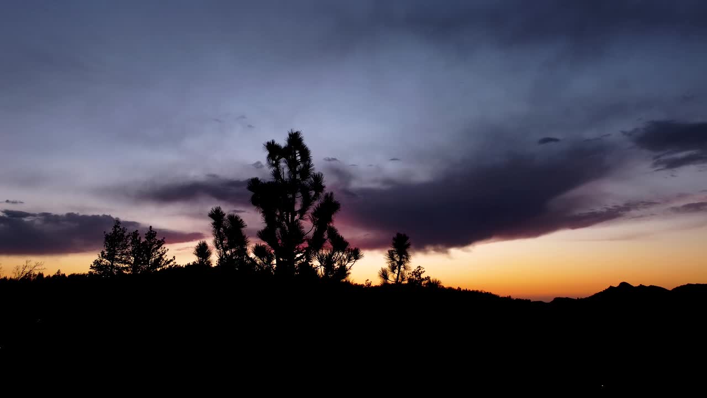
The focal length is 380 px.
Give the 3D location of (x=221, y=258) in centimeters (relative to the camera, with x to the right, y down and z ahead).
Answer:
(-903, 409, 2584)

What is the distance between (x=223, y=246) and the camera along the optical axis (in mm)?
26328

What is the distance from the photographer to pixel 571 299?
1811 centimetres

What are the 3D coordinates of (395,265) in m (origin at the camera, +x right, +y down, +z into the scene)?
(3.36, 5.30, 30.12)

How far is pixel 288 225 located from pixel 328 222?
8.32ft

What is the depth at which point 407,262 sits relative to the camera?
30266 mm

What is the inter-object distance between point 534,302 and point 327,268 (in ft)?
39.2

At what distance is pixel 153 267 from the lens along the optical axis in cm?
4300

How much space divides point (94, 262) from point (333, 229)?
34.9 metres

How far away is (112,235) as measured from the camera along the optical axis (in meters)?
43.4

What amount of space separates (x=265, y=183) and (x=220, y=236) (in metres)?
6.15

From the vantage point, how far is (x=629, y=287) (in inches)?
660

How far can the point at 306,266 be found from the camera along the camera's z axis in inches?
917

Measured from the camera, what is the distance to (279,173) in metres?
24.4

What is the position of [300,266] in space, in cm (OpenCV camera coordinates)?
(-325, 417, 2330)

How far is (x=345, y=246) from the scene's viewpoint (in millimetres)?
24047

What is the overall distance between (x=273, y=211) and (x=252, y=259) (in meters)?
3.40
